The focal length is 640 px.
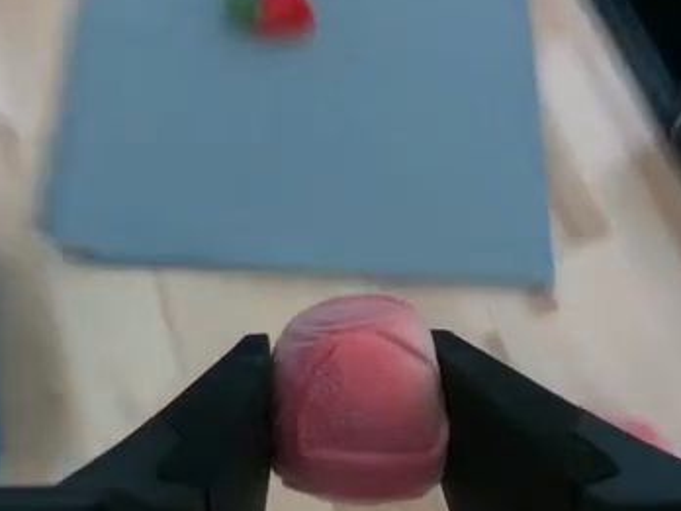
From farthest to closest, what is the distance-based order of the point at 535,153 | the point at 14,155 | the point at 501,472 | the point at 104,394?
the point at 535,153, the point at 14,155, the point at 104,394, the point at 501,472

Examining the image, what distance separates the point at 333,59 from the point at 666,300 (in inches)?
8.02

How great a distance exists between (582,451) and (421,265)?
0.23 m

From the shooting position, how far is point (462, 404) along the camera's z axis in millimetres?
88

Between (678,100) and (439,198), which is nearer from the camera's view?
(439,198)

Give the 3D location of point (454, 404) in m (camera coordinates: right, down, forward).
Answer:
(0.016, 0.021, 0.090)

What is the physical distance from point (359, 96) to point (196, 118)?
3.25 inches

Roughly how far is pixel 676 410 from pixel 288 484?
27.2 centimetres

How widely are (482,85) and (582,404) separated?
0.545 feet

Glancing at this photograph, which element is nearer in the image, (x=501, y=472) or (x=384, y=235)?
(x=501, y=472)

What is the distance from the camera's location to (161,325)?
0.27 m

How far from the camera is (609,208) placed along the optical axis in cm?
33.2

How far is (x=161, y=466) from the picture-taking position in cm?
6.1

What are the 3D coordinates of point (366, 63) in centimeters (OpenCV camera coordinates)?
(1.3, -9.9, 32.9)

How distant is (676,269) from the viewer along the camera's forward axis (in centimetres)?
32.8

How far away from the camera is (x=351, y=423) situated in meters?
0.09

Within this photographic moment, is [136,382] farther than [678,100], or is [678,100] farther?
[678,100]

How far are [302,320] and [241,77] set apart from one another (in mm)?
241

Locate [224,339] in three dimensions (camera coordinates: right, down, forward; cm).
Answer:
(-5.2, 3.7, 27.6)

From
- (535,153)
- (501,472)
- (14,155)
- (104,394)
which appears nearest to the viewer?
(501,472)

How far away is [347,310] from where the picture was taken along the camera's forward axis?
3.83 inches

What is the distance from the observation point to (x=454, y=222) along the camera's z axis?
0.31 m

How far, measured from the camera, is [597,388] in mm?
302
